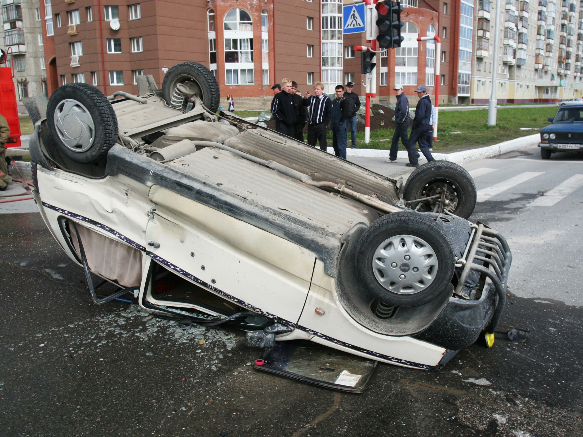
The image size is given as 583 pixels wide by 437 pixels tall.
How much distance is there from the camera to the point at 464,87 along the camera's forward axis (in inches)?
2366

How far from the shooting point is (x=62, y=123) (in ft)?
11.3

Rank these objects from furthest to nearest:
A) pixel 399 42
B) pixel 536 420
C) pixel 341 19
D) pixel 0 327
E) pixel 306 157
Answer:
pixel 341 19, pixel 399 42, pixel 306 157, pixel 0 327, pixel 536 420

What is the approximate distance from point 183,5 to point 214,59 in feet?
16.5

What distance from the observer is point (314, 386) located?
9.07ft

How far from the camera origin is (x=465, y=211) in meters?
4.21

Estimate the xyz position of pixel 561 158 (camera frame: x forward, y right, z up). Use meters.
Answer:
(12.86, 7.15, 1.59)

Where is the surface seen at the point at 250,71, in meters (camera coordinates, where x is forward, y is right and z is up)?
(43.90, -3.64, 13.14)

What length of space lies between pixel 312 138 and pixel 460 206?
21.6ft

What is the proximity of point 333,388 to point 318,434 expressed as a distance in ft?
1.23

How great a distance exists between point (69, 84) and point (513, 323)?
11.8 feet

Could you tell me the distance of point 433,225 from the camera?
2.67m

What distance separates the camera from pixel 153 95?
16.1 feet

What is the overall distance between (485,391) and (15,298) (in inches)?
145

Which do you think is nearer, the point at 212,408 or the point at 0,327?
the point at 212,408

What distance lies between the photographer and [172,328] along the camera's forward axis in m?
3.54

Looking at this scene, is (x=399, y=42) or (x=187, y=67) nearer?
(x=187, y=67)

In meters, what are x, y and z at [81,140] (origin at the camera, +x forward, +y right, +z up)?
(3.40, -1.44, 0.54)

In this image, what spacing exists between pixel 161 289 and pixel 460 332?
2.29m

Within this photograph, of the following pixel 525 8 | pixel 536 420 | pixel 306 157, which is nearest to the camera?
pixel 536 420

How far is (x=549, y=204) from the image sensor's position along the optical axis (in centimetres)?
743

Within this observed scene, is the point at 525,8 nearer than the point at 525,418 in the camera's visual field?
No

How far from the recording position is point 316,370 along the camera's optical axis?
9.46 feet
